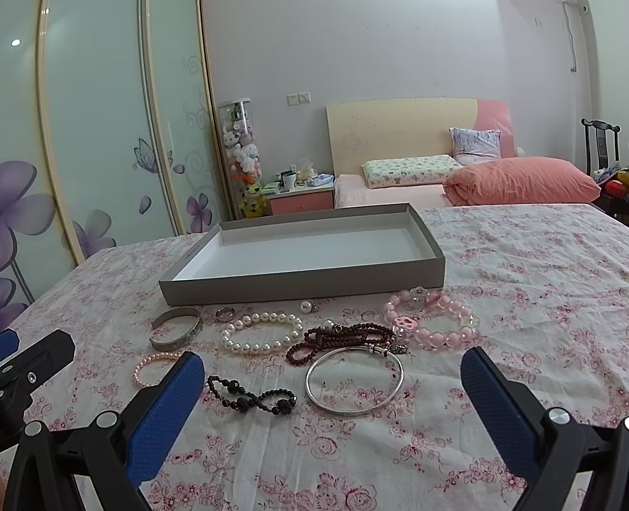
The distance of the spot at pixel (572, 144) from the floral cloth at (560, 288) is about 2968 mm.
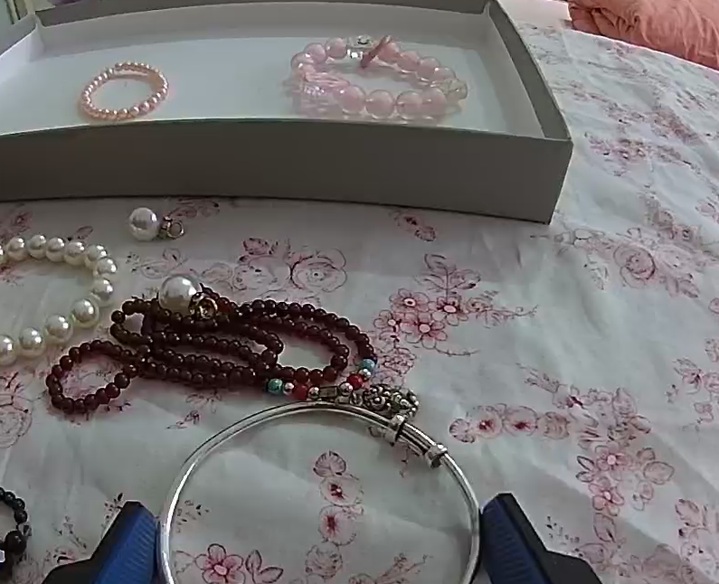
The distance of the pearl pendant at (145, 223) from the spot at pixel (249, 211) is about 37 mm.
